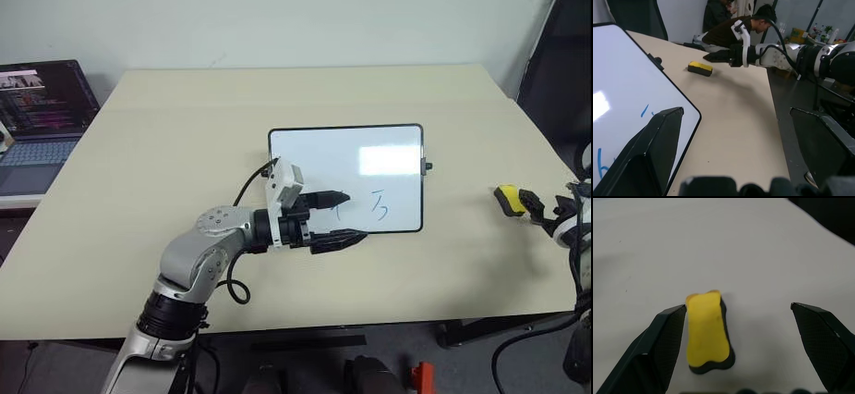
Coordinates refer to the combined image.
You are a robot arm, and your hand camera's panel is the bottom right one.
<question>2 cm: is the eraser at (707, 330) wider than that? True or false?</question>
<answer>true</answer>
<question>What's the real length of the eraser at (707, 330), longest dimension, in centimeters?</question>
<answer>6.8</answer>
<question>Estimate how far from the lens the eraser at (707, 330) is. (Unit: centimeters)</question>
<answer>13.3</answer>
